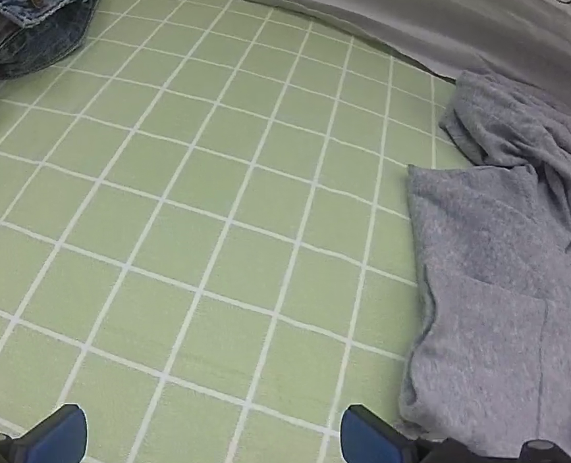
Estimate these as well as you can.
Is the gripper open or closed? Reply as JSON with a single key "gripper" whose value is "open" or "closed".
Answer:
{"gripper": "open"}
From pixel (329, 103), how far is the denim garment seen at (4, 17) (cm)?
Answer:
23.2
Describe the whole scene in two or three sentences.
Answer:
A pale green surface with a grid of white lines fills most of the view, with a grey garment lying along the right side and part of a blue denim item in the top left corner. Plain grey fabric runs along the top edge towards the right. Dark gripper fingertips are visible along the bottom edge.
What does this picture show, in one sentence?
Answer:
It shows a gripper's view of a green checked surface with a grey garment on the right and a bit of blue denim at the top left.
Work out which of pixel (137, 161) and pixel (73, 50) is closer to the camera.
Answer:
pixel (137, 161)
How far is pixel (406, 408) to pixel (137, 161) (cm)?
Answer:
19.7
